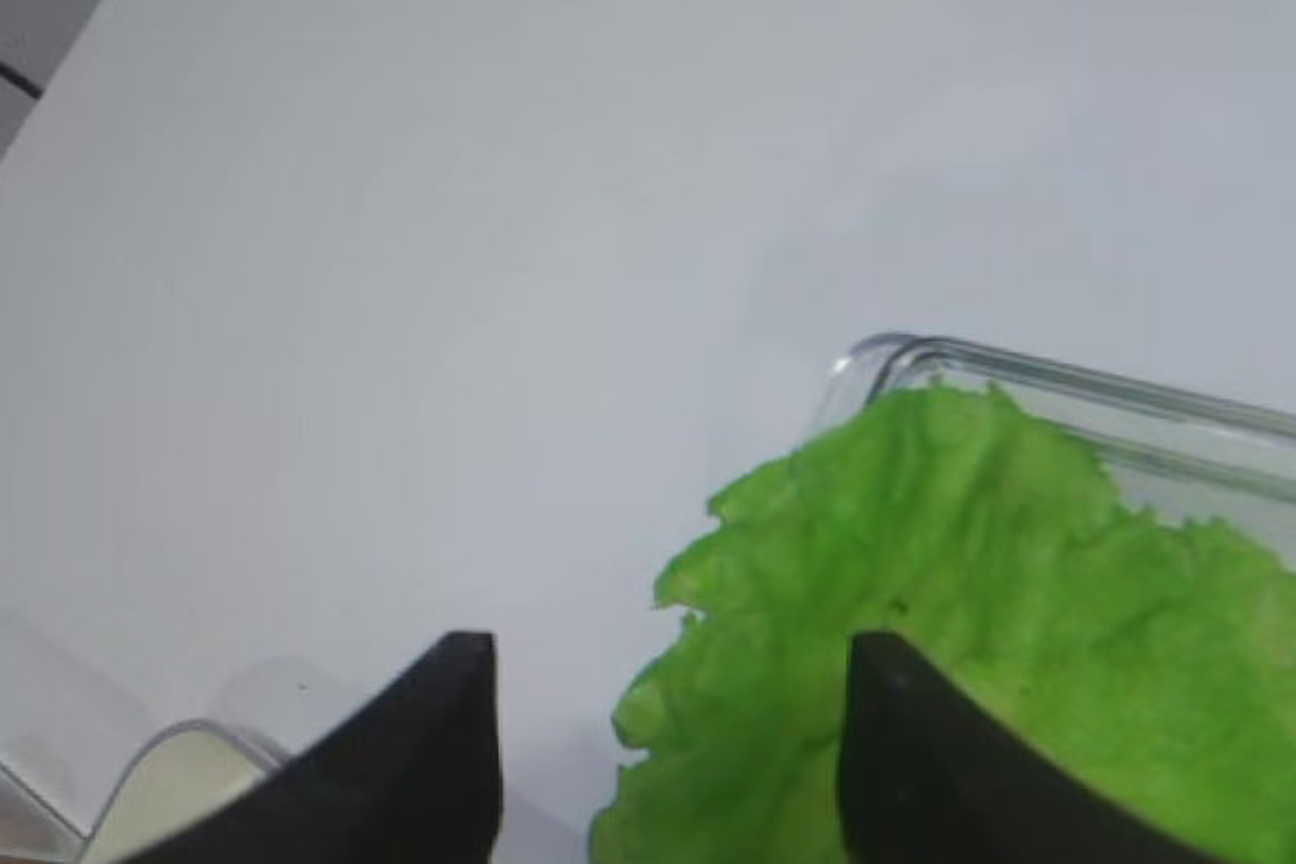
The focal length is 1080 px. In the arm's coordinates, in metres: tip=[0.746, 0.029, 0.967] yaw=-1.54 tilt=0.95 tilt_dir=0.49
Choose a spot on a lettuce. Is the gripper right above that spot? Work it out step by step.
Lettuce: pixel (1186, 672)
Going straight down, the gripper lands at: (796, 762)
Offset right in the picture ≈ 0.046 m
Offset up in the picture ≈ 0.019 m
Picture right, in the arm's axes = (cos(yaw), sin(yaw)) = (cos(-1.54), sin(-1.54)) = (0.031, -1.000)
Picture up, in the arm's axes = (-sin(yaw), cos(yaw)) = (1.000, 0.031)
Move = offset right × picture right + offset up × picture up = 0.046 × (0.031, -1.000) + 0.019 × (1.000, 0.031) = (0.020, -0.045) m
Target = tip + move = (0.746, 0.029) + (0.020, -0.045) = (0.766, -0.016) m
Distance to move = √(0.020² + (-0.045)²) = 0.049 m
Lined up (within 0.02 m)? 0.049 ≥ 0.02, so no
